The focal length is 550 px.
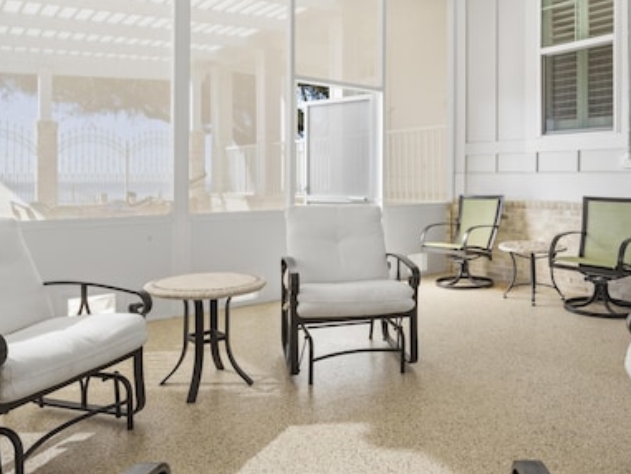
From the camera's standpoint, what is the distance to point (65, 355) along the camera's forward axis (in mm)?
2357

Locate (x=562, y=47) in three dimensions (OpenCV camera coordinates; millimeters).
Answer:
(2598, -2000, 5344)

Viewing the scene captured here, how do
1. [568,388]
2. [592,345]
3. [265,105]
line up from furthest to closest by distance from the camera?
[265,105] > [592,345] > [568,388]

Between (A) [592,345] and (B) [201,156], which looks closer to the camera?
(A) [592,345]

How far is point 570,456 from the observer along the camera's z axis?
7.38 ft

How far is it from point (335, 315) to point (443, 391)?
0.74 m

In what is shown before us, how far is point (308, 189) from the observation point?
6.64 metres

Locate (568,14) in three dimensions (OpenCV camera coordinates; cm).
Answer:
(265, -234, 528)

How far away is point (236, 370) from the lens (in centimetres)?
333

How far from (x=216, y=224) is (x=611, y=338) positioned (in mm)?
3493

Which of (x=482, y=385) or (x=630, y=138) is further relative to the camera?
(x=630, y=138)

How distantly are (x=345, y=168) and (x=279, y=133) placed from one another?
1295 millimetres

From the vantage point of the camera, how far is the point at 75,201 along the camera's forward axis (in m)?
4.69

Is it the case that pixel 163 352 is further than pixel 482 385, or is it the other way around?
pixel 163 352

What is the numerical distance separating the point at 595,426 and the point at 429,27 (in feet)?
17.3

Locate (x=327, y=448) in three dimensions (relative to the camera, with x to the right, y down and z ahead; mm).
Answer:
(65, 912, 2495)

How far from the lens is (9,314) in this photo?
9.07 feet

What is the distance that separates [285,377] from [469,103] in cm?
438

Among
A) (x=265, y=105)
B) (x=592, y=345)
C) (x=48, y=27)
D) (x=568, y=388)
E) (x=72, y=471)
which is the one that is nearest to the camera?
(x=72, y=471)

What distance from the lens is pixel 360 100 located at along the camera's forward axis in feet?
20.9

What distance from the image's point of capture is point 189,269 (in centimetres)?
516

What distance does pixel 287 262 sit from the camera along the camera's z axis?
3543 mm

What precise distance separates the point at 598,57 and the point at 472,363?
356cm
